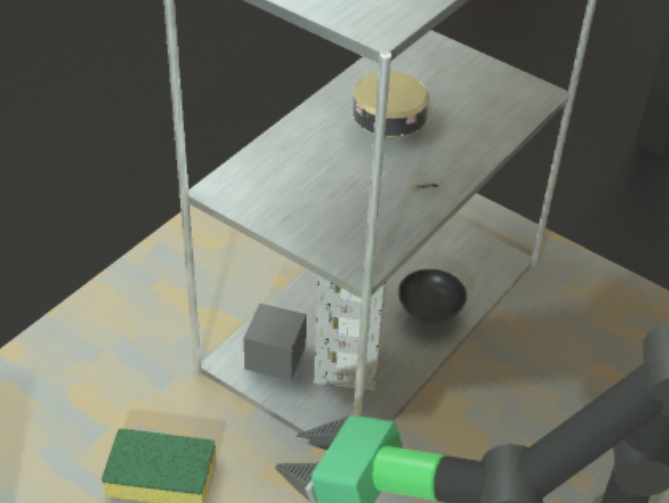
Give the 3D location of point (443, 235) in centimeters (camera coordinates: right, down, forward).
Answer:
(14.9, -2.2, 159.4)

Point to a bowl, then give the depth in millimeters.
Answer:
(431, 294), 1507 millimeters

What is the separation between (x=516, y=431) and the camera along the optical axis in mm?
1369

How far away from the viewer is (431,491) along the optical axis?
3.542 feet

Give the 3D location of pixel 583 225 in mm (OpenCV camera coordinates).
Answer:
(562, -58, 2602)

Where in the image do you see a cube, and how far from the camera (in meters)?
[275, 342], 1.365 meters

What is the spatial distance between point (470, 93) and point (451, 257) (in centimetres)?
27.6

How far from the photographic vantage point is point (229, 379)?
4.592 feet

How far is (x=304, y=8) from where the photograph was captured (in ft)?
3.21

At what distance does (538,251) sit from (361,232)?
441mm

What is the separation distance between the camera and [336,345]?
52.98 inches

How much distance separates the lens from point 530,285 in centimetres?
154.7

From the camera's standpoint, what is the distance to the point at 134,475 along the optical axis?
127.0cm

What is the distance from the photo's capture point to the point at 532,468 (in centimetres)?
103.7

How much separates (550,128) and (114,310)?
1631 mm

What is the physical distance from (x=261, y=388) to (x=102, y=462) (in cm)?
20.1
